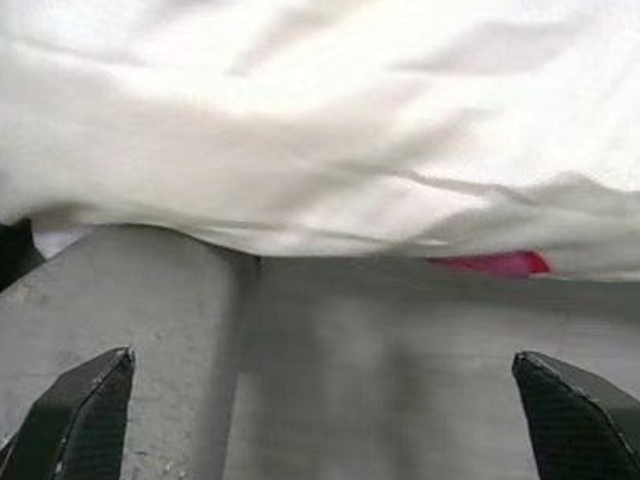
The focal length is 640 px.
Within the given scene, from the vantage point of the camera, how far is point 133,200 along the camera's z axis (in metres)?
0.198

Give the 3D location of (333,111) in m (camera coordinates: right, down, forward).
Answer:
(0.003, -0.035, 0.183)

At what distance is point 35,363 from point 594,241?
17.2cm

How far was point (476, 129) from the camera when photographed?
0.192 metres

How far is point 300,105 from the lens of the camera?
7.17 inches

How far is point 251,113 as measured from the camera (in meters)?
0.182

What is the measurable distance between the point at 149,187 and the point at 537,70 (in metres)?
0.119

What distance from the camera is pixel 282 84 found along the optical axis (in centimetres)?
18.2

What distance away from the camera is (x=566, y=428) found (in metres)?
0.098

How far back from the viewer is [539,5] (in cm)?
18.5

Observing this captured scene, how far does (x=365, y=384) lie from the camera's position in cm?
65.1

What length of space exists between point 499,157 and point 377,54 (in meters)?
0.046

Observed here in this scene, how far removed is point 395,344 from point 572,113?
47.2cm

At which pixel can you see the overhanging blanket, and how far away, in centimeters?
(368,92), 18.4 centimeters

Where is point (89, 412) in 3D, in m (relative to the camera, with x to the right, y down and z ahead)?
(-0.031, 0.023, 0.084)
